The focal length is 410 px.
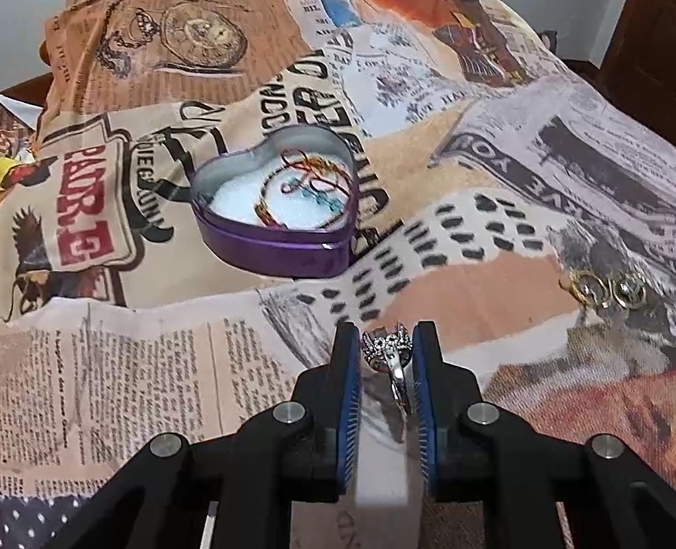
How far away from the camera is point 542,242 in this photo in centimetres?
18.3

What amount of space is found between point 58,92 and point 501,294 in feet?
1.694

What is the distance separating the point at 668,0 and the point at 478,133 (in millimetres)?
1974

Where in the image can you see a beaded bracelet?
(308, 198)

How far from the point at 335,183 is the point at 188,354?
0.125m

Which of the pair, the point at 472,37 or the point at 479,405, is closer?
the point at 479,405

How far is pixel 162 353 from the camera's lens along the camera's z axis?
0.186m

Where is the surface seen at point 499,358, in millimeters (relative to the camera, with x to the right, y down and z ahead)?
(62, 34, 146)

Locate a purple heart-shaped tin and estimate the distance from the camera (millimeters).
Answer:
(275,252), 210 millimeters

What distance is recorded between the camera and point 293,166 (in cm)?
24.2

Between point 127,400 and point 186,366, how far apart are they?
3.5 cm

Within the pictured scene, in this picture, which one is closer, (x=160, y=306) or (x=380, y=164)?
(x=160, y=306)

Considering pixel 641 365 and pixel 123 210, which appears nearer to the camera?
pixel 641 365

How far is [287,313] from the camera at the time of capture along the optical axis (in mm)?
209

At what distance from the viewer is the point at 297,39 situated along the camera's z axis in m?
0.530

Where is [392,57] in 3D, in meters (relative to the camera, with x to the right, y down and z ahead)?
(0.054, -0.234, 0.390)

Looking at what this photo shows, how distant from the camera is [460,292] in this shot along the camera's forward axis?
0.167 metres

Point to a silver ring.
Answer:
(388,351)

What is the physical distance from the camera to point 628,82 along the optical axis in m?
1.484

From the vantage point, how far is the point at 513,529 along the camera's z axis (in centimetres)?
5.0
